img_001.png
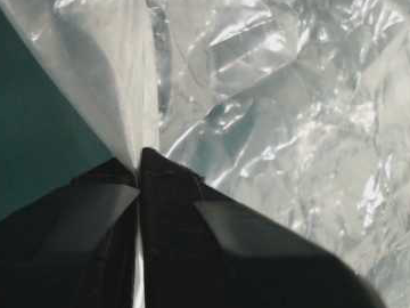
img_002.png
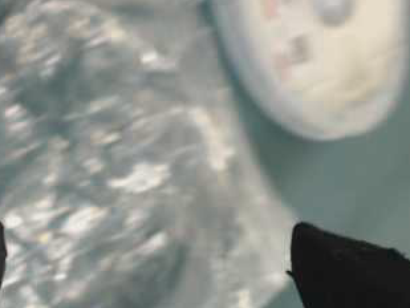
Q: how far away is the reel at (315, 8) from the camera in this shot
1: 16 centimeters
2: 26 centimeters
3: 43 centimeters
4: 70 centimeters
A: 3: 43 centimeters
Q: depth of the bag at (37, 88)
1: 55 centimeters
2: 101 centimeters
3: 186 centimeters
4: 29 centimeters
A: 4: 29 centimeters
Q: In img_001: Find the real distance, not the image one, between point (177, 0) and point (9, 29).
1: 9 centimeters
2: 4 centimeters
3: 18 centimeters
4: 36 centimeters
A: 2: 4 centimeters
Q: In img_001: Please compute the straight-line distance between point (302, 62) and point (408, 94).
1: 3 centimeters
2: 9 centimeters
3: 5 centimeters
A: 3: 5 centimeters
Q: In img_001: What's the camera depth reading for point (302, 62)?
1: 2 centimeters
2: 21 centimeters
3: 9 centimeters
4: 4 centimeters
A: 2: 21 centimeters
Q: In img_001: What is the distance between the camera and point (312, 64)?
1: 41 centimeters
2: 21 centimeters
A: 2: 21 centimeters
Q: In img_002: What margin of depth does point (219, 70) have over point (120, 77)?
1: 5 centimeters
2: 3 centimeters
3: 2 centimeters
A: 1: 5 centimeters
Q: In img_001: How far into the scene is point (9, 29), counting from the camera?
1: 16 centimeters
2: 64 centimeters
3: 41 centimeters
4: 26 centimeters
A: 1: 16 centimeters
